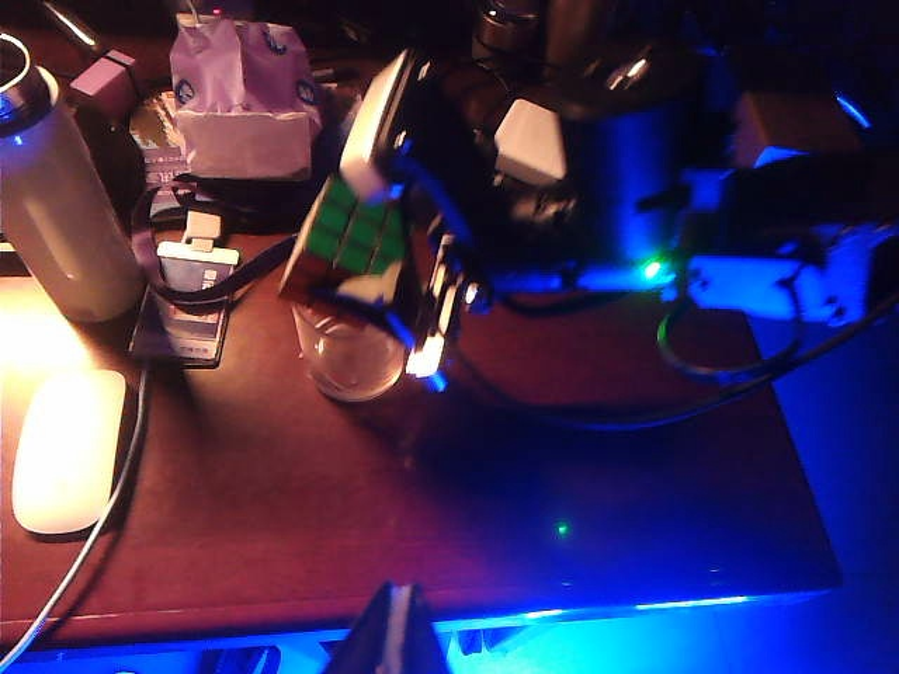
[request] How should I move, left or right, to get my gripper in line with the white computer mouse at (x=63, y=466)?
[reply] left
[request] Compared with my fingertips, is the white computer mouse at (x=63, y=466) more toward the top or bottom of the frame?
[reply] top
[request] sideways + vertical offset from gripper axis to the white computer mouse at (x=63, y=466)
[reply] 9.7 inches left, 7.5 inches down
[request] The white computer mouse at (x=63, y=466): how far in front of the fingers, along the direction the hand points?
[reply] 9.8 inches
